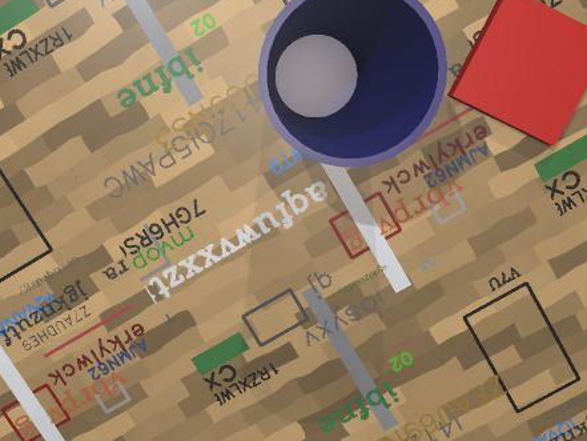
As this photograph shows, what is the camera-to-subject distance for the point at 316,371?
355 millimetres

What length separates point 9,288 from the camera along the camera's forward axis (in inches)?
12.98

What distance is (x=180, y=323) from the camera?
0.343 m

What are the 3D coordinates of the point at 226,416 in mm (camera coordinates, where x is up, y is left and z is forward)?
(-104, 36, 356)

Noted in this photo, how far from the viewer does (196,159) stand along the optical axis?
1.070 ft

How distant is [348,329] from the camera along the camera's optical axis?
35.2 cm

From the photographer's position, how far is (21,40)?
30.6 centimetres

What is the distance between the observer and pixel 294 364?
0.353 meters

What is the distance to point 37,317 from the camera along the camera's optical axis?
13.16 inches
